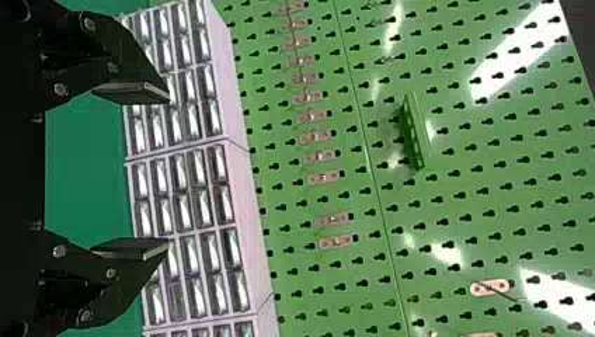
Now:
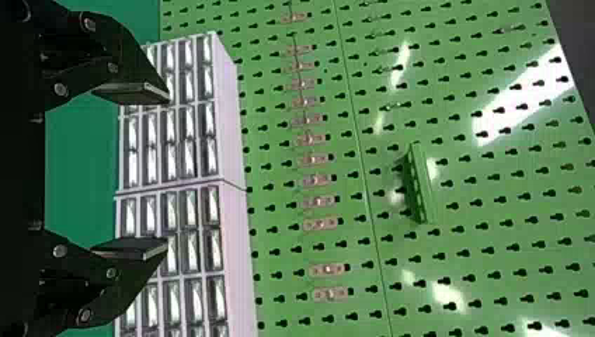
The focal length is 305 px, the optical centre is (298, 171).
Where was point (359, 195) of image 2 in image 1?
[359, 148]
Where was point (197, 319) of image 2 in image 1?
[214, 268]
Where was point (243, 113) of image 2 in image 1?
[240, 76]
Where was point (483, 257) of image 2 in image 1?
[478, 198]
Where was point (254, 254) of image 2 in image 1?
[262, 211]
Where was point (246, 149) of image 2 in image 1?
[246, 111]
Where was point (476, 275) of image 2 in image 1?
[472, 215]
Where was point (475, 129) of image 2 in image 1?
[468, 76]
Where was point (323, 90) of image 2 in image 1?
[317, 48]
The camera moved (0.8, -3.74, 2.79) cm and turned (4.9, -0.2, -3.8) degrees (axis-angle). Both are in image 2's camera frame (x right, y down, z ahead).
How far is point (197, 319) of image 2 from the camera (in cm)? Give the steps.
In image 1: (214, 268)
Lens distortion: small
With the camera's turn undone = (214, 268) rotated by (-4.9, 0.2, 3.8) degrees = (205, 291)
Shift in y = 291 - 319 = -28 px
Pixels from centre = 291 - 171 = 120 px
Depth = (focal length * move down - pixels from centre * move ahead) / shift = (305 * (-3.74) - 120 * 2.79) / (-28) = (-1140.7 - 334.8) / (-28) = -1475.5 / (-28) = 52.7 cm
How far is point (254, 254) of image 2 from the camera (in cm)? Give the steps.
In image 1: (262, 211)
Lens distortion: small
With the camera's turn undone = (262, 211) rotated by (-4.9, 0.2, 3.8) degrees = (259, 235)
Shift in y = 235 - 254 = -19 px
Pixels from centre = 235 - 171 = 64 px
Depth = (focal length * move down - pixels from centre * move ahead) / shift = (305 * (-3.74) - 64 * 2.79) / (-19) = (-1140.7 - 178.56) / (-19) = -1319.26 / (-19) = 69.4 cm
